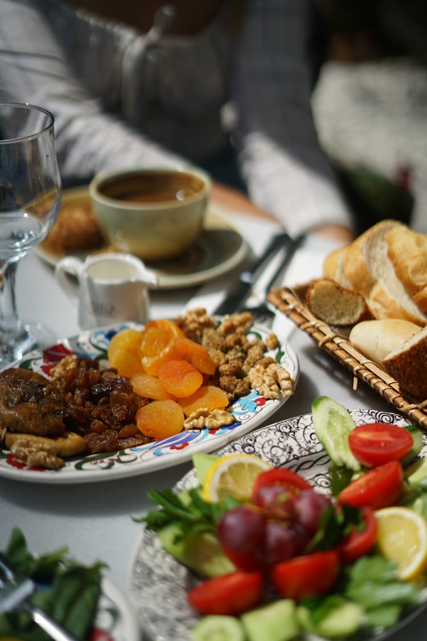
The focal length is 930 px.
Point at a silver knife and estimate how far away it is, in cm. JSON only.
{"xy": [253, 272], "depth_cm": 74.8}
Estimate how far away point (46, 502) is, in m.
0.55
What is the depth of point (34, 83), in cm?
102.9
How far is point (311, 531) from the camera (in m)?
0.49
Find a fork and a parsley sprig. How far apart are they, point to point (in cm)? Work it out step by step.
Fork: pixel (263, 291), depth: about 73.6 cm
Parsley sprig: pixel (185, 511), depth: about 50.5 cm
Difference in the image plane: about 13.8 cm
Depth difference = 73.6 - 50.5 = 23.1 cm
Distance = sqrt(difference in the image plane^2 + depth difference^2) = sqrt(13.8^2 + 23.1^2) = 26.9 cm
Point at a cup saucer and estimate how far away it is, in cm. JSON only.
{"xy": [188, 264], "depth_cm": 77.6}
